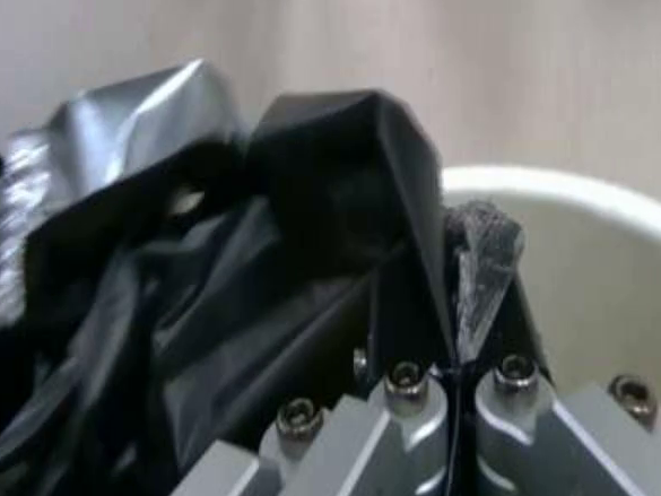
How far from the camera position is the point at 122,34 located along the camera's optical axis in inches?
19.49

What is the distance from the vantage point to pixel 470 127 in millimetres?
433

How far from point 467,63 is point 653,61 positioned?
13.5 centimetres

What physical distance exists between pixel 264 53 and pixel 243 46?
0.019 m

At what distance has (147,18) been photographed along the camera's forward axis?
0.480 m

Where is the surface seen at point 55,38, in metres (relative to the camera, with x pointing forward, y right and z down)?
(0.518, -0.249, -0.144)

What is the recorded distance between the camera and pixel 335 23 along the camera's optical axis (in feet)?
1.406

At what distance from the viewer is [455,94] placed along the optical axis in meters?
0.424

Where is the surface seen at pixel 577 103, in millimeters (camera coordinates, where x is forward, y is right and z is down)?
(395, 188, -83)

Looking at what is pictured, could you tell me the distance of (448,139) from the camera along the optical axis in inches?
17.47

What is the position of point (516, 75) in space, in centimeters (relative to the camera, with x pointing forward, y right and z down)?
(40.1, 14.2, -10.0)

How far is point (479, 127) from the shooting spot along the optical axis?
16.95 inches

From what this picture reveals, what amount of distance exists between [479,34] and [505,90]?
40 mm

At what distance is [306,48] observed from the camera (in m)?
0.446

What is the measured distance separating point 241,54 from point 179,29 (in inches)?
2.22

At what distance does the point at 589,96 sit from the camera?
1.280ft
